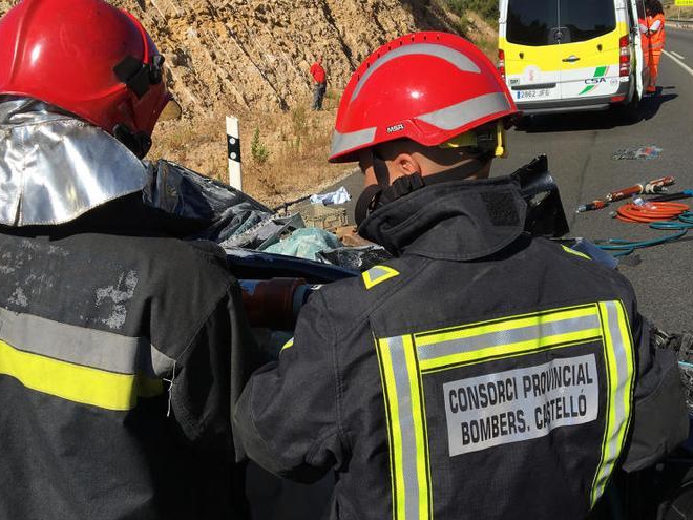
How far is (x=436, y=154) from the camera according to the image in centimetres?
177

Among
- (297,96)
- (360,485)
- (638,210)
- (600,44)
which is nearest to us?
(360,485)

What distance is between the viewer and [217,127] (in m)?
16.2

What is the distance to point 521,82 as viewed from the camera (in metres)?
12.6

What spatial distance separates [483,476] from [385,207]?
22.4 inches

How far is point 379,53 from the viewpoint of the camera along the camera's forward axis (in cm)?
203

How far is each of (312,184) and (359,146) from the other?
8723 mm

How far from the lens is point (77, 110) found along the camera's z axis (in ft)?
6.04

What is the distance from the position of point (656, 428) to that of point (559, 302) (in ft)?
1.26

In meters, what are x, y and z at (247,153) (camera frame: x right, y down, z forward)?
(-1.60, -1.71, 13.08)

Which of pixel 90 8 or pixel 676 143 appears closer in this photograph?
pixel 90 8

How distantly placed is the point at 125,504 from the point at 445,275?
0.85m

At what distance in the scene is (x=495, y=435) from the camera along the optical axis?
158cm

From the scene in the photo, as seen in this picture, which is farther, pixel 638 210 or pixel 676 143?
pixel 676 143

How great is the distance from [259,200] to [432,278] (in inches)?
330

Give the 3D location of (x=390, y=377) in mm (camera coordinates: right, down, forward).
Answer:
(82, 220, 1511)

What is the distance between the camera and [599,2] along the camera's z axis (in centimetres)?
1234

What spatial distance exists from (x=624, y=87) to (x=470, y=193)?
11.7 meters

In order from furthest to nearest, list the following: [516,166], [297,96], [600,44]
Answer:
[297,96] → [600,44] → [516,166]

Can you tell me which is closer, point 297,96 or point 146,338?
point 146,338

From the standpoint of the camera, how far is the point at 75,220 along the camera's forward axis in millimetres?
1742

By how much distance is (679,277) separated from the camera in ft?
19.7

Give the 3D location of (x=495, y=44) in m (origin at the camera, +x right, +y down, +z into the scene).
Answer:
(5.50, -7.96, 29.75)
